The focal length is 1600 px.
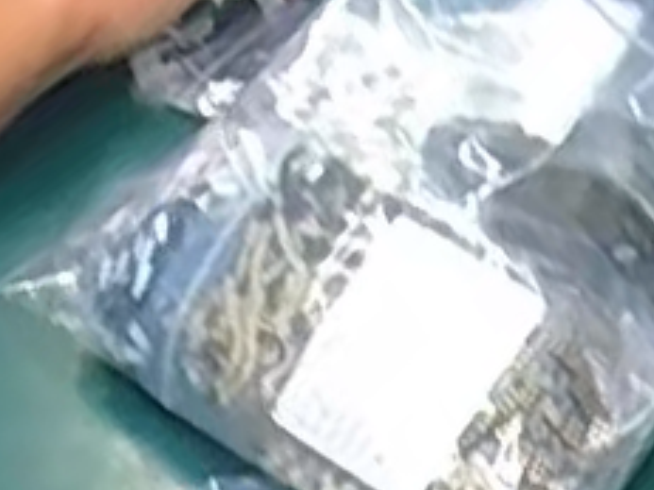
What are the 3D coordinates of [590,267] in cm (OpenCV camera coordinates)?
(7.8, 0.7, 47.8)

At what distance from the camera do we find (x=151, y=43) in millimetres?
637

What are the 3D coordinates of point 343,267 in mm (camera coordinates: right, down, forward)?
(5, 6, 456)

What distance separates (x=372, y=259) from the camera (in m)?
0.455

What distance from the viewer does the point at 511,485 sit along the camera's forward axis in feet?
1.425

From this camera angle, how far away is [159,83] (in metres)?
0.631

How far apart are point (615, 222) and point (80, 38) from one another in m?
0.209

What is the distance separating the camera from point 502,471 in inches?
17.09

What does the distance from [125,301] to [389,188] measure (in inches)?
3.49

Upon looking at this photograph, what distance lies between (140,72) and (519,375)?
9.91 inches

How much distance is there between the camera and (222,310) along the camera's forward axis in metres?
0.466

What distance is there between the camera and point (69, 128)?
607 millimetres

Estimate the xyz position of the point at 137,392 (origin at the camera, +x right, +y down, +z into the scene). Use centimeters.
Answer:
(-5.7, 4.4, 48.8)

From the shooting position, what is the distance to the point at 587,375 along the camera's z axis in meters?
0.448

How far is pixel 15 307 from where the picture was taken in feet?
1.723
